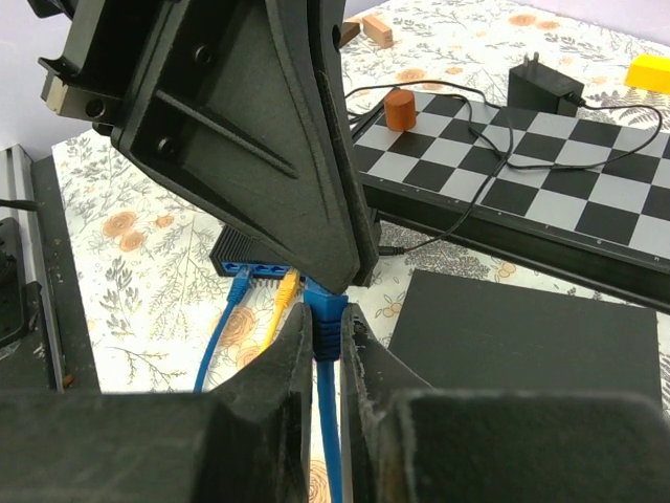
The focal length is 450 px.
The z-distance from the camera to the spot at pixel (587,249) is 315 mm.
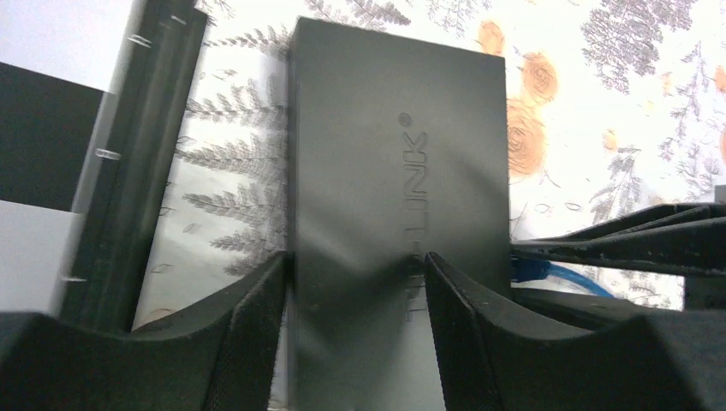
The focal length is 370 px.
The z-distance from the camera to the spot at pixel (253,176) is 154 mm.
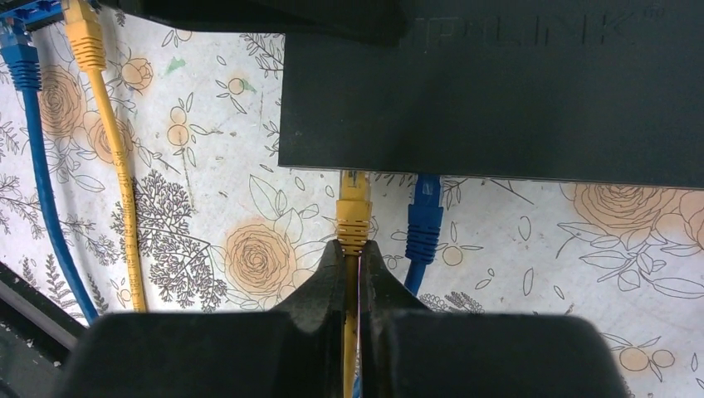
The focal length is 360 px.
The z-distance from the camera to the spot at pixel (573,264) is 155 mm.
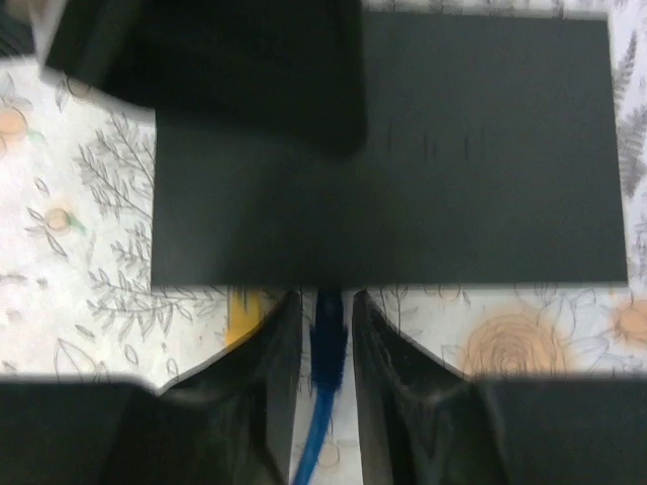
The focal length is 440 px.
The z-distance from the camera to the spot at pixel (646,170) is 177 mm.
